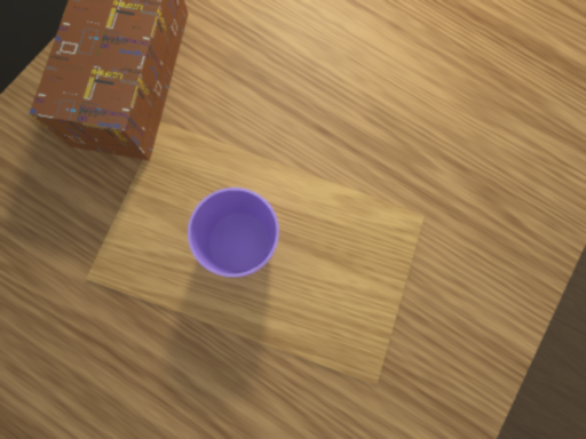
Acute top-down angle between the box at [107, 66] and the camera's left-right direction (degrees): 81
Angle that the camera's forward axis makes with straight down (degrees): 13
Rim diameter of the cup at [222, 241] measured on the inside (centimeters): 8.7
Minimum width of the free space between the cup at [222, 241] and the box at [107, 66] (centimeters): 10.8
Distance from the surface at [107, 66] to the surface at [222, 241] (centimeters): 22.9
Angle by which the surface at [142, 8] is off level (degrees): 0
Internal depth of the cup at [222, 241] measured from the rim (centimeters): 7.2
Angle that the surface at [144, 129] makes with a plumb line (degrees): 0
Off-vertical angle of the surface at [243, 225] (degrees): 90
